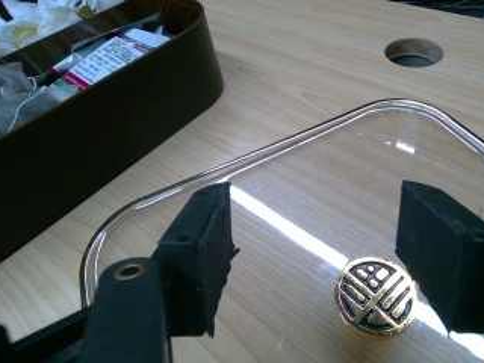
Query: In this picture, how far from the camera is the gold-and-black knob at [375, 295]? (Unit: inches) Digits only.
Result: 5.1
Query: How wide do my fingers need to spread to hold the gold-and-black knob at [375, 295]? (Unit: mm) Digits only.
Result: 32
